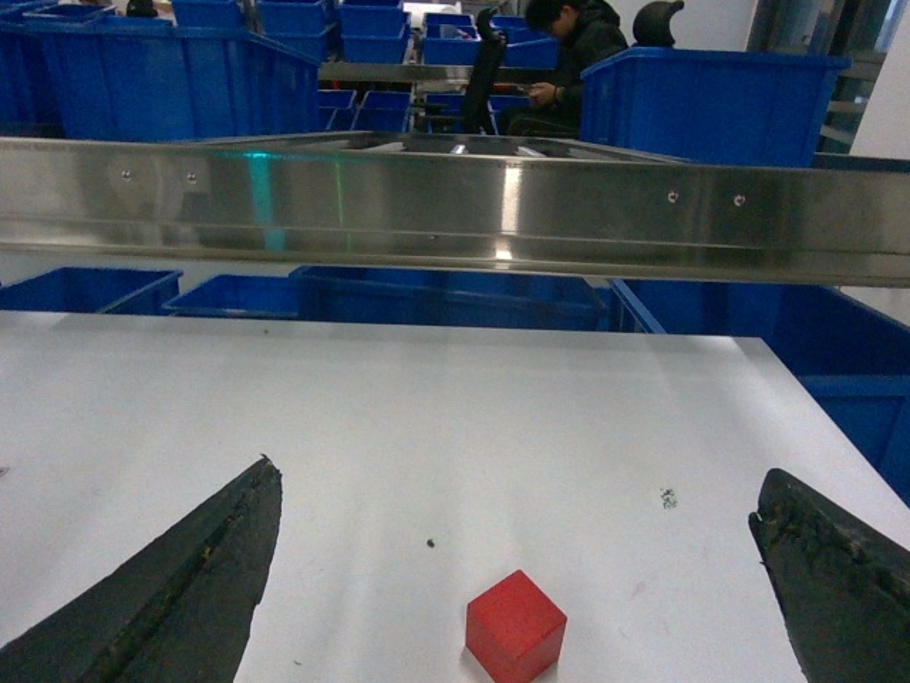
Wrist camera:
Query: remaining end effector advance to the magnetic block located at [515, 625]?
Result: About 8.7 centimetres.
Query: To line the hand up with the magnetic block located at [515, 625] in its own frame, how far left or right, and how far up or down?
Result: Right 1.2 centimetres; down 16.8 centimetres.
